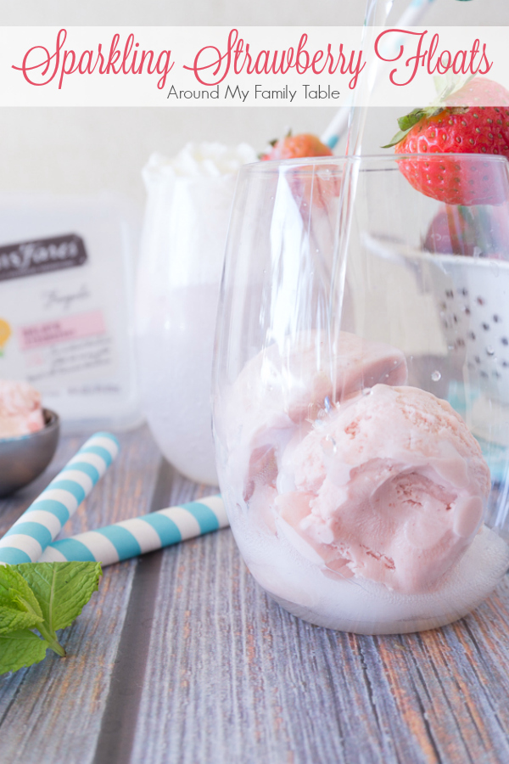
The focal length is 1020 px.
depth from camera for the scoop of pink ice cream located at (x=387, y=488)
0.247 meters
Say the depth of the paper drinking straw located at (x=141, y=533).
0.329 meters
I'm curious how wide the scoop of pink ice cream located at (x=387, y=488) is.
0.053 meters
